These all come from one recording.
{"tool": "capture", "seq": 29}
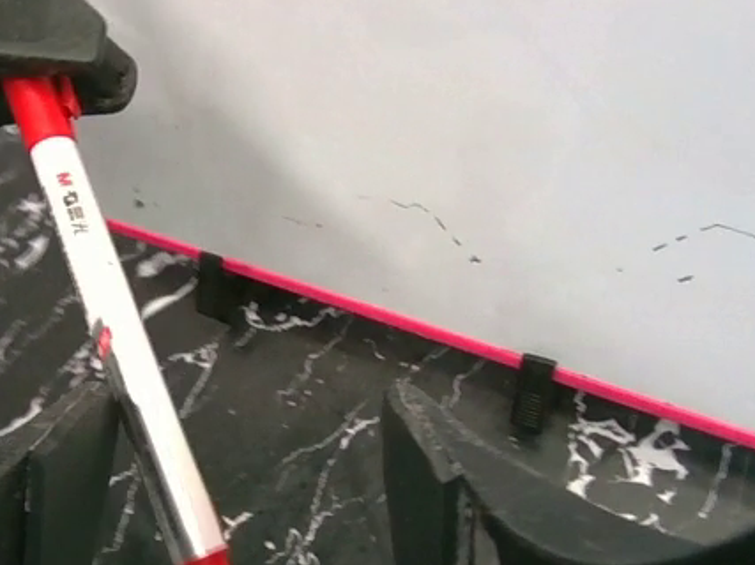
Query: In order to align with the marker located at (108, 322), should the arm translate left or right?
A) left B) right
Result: A)
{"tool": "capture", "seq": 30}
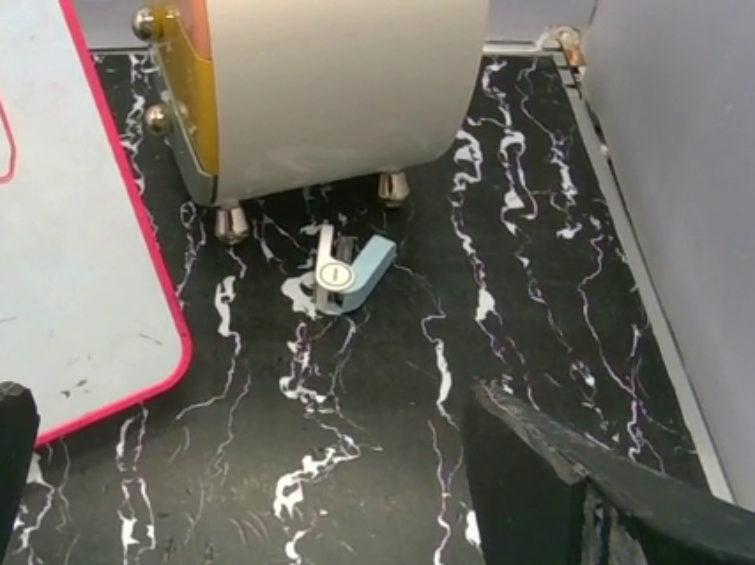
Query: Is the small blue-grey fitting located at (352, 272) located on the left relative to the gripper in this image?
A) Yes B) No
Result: B)
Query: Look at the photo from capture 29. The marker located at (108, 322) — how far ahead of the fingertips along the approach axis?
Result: 1.2 cm
